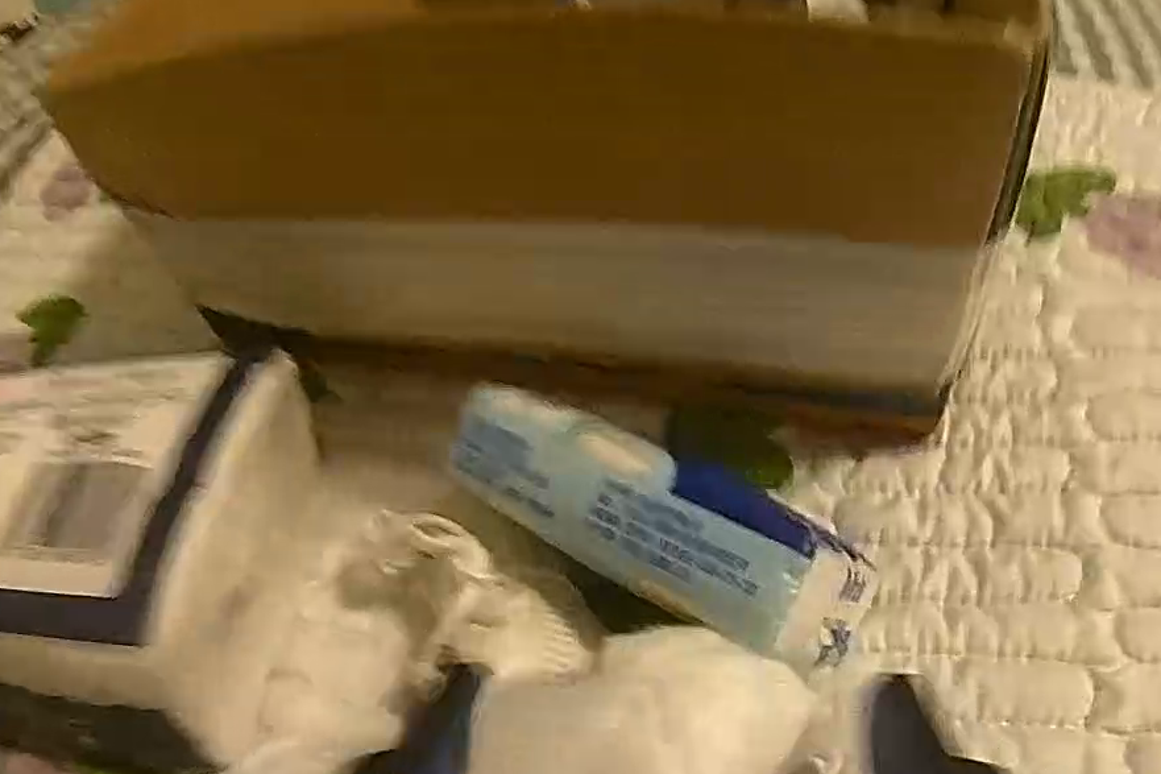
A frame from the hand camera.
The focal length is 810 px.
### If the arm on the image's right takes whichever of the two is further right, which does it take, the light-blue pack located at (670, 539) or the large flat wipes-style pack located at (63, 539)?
the light-blue pack

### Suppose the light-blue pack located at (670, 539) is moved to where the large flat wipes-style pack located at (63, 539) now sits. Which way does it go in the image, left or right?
left

